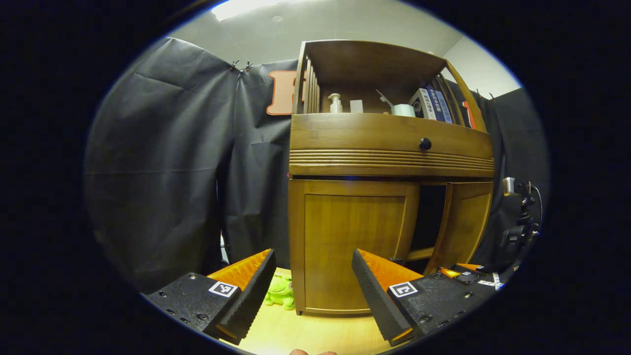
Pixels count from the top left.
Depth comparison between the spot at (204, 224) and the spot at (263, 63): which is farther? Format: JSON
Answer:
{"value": "spot at (263, 63)"}
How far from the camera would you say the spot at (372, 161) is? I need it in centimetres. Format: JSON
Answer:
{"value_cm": 28.4}
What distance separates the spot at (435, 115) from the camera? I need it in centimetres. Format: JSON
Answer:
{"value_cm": 38.6}
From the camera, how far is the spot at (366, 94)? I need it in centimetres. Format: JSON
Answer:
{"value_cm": 61.1}
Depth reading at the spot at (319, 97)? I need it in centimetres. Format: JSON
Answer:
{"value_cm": 65.8}
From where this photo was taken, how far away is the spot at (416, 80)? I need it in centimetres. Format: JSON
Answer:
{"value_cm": 46.1}
